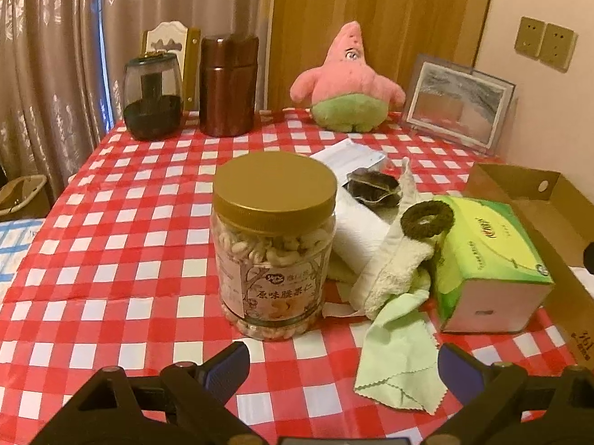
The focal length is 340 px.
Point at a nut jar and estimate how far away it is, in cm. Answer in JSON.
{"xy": [274, 202], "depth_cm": 21.8}
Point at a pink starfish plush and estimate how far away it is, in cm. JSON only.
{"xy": [352, 98], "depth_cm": 57.9}
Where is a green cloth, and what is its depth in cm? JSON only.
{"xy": [397, 375], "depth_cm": 26.9}
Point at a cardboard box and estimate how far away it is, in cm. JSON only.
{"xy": [492, 279], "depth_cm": 26.3}
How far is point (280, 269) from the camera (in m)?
0.239
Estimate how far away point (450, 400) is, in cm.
26.3
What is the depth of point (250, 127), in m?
0.609
